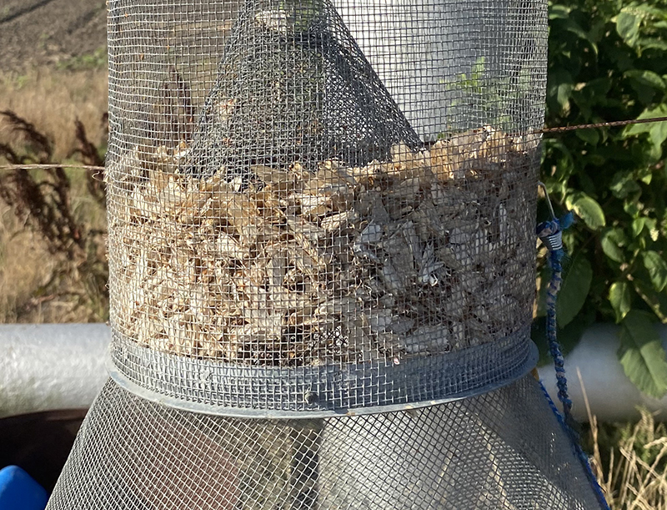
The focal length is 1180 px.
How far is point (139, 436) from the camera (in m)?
0.503
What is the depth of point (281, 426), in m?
0.484
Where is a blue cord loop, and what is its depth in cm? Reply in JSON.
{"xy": [555, 263], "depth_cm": 54.2}
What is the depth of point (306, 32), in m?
0.486
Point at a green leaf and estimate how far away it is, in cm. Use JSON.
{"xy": [574, 290], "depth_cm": 70.5}
